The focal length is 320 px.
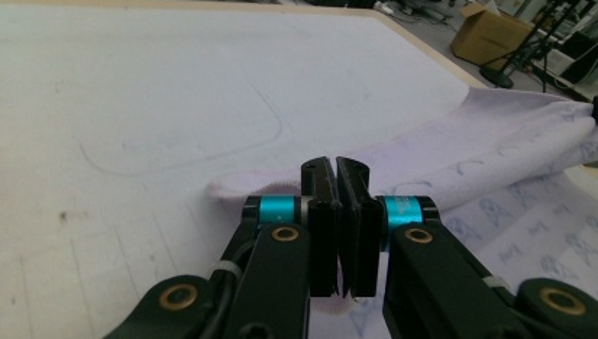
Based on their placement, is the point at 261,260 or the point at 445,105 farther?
the point at 445,105

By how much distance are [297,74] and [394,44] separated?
229 millimetres

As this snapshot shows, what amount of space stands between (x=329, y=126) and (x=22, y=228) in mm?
220

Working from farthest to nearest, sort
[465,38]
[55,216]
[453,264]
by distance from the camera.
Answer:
1. [465,38]
2. [55,216]
3. [453,264]

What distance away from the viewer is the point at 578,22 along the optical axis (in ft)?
8.54

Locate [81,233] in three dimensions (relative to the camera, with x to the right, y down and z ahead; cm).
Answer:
(-11.2, 3.3, 16.1)

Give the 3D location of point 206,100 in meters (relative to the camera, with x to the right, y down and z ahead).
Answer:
(-0.077, -0.057, 0.262)

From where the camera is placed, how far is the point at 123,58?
0.27m

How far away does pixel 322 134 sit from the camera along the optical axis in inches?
10.83

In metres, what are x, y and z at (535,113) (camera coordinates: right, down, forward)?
(0.224, -0.053, 0.294)

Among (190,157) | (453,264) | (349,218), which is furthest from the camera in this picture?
(190,157)

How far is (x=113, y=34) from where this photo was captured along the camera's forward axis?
0.29m

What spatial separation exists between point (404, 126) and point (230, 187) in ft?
0.66

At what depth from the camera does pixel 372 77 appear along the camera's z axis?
379 mm

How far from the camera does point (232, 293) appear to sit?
6.1 cm

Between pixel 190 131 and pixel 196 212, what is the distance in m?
0.07

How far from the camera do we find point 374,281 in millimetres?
82

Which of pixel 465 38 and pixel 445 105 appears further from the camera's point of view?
pixel 465 38

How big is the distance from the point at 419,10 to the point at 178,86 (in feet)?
11.46

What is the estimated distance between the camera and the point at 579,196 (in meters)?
0.33

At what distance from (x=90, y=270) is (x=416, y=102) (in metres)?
0.35

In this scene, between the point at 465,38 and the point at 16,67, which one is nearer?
the point at 16,67

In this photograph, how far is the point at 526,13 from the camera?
3.15 meters
